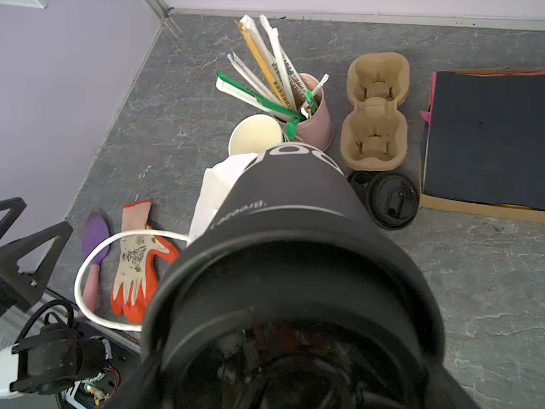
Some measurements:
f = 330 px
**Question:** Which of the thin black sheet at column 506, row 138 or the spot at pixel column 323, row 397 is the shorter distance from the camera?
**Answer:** The spot at pixel column 323, row 397.

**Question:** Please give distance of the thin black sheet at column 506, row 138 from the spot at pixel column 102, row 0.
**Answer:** 88.6 cm.

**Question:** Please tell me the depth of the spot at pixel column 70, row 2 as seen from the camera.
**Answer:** 71.2 cm.

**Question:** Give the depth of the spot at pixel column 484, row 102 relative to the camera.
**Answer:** 48.5 cm.

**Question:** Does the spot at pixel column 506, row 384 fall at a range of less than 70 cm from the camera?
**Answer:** Yes.

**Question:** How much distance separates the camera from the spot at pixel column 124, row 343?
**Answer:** 63.1 cm.

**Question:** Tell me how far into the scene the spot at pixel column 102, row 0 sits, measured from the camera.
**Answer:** 76.7 cm.

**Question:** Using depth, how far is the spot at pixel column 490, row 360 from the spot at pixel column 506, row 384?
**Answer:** 2.9 cm.

